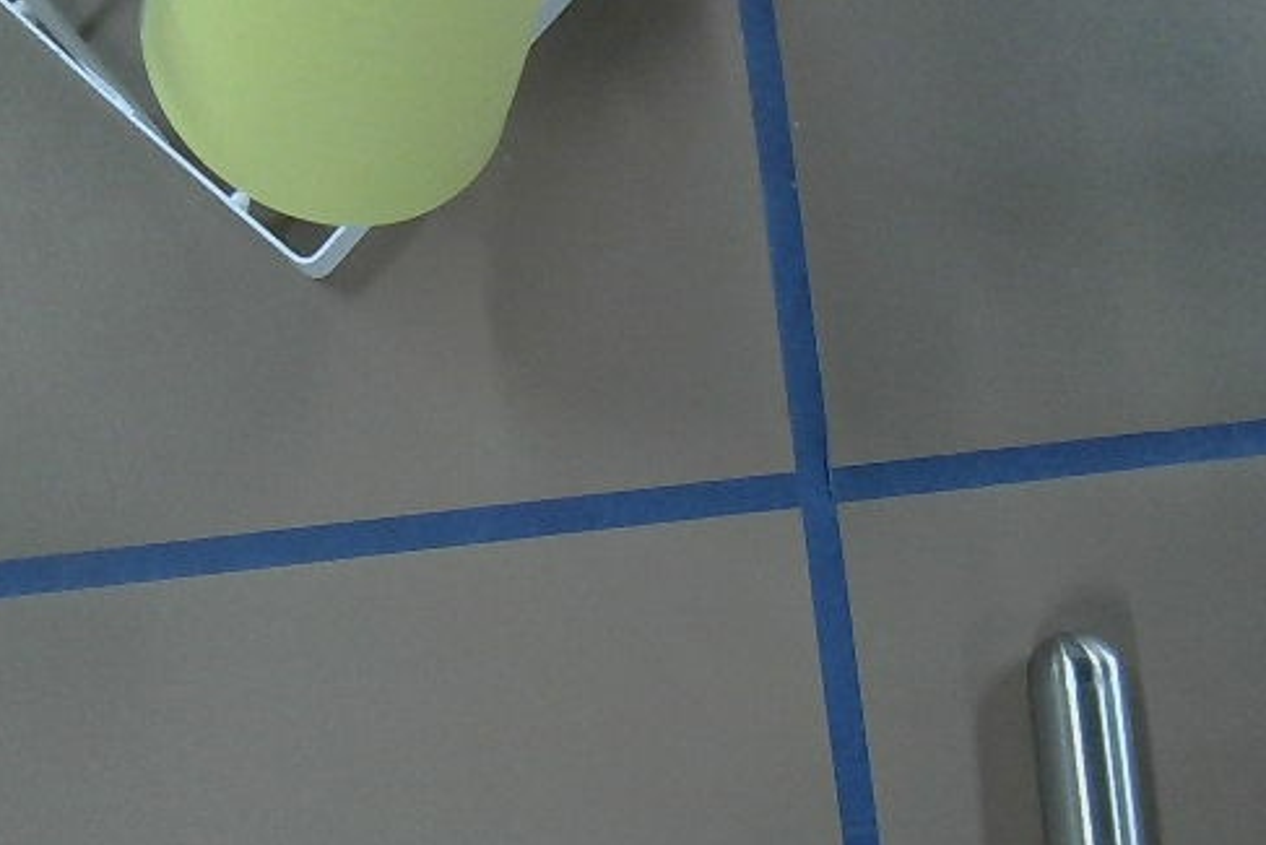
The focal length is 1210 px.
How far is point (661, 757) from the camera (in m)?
0.325
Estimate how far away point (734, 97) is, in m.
0.335
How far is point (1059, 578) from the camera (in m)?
0.330
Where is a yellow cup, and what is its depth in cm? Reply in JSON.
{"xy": [334, 55], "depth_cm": 20.1}
